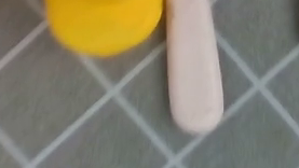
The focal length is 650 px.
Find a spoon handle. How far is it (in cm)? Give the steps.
Position in the image: (191, 26)
Edge pixels: (166, 21), (213, 18)
Span in pixels = √((213 − 166)² + (21 − 18)²) = 47 px
Actual span ≈ 2.1 cm
Depth = focal length × actual span ÷ span in pixels = 650 × 2.1 ÷ 47 = 29.0 cm
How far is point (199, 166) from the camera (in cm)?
30.2
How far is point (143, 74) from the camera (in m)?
0.299
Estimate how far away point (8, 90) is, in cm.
30.1
